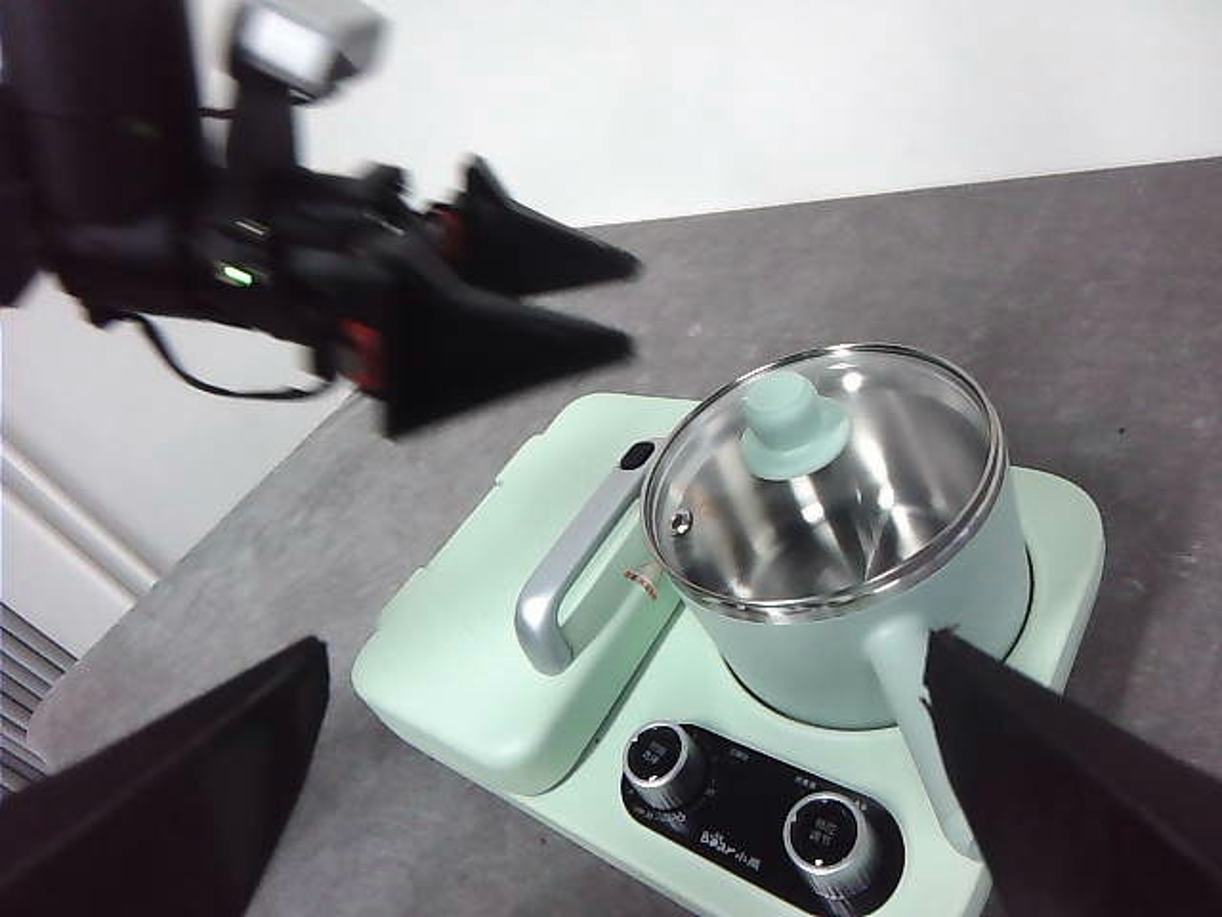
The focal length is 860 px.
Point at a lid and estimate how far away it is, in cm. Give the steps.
Pixel: (825, 482)
Edge pixels: (658, 557), (990, 406)
Apparent size = sqrt((990 - 658)^2 + (557 - 406)^2) = 365 px
Actual size ≈ 15.3 cm
Depth = focal length * actual size / apparent size = 860 * 15.3 / 365 = 36.0 cm
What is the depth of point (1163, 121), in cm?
63.9
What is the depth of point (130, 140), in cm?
26.7
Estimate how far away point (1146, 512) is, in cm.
45.3
